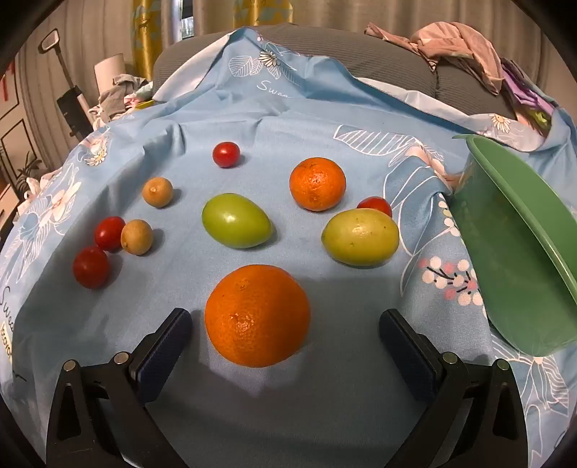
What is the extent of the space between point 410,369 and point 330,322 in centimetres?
5.0

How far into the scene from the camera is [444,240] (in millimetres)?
110

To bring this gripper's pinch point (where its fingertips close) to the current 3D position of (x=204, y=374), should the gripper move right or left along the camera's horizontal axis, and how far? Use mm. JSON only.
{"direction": "left", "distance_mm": 42}

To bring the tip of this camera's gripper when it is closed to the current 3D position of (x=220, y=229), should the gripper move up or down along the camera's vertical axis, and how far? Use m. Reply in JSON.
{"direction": "up", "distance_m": 0.046}

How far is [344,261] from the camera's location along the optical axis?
126 mm

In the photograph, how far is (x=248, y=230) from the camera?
0.124m

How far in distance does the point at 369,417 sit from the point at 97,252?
187mm

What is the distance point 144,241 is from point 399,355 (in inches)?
6.41

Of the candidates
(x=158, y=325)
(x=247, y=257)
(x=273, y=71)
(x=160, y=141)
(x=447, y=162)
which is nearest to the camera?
(x=158, y=325)

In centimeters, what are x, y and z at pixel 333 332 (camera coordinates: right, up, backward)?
(2.4, -4.4, -10.7)

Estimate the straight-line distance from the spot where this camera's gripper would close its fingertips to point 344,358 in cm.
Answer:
4.6

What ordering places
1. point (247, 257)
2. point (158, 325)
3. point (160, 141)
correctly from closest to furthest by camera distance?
point (158, 325)
point (247, 257)
point (160, 141)

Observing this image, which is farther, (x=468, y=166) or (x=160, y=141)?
(x=160, y=141)

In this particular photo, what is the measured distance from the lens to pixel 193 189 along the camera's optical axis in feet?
0.601

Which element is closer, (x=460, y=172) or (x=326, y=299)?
(x=326, y=299)

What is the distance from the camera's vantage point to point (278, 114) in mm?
282

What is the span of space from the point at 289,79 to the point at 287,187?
0.375m

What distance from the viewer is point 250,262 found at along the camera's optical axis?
13.6 centimetres

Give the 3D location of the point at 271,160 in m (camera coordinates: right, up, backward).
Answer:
(-0.016, 0.087, -0.211)

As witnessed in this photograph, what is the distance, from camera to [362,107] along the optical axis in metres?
0.377

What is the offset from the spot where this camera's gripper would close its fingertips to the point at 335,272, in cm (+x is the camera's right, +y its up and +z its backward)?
(2.8, 2.1, -0.2)

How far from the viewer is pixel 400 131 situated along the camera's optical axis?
0.289 m

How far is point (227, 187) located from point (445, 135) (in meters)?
0.428

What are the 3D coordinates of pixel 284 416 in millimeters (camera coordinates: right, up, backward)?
(-1, -77, -78)

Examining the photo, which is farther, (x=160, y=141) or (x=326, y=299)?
(x=160, y=141)

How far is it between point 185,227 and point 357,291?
0.418 ft

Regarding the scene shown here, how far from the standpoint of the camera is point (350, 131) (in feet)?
0.672
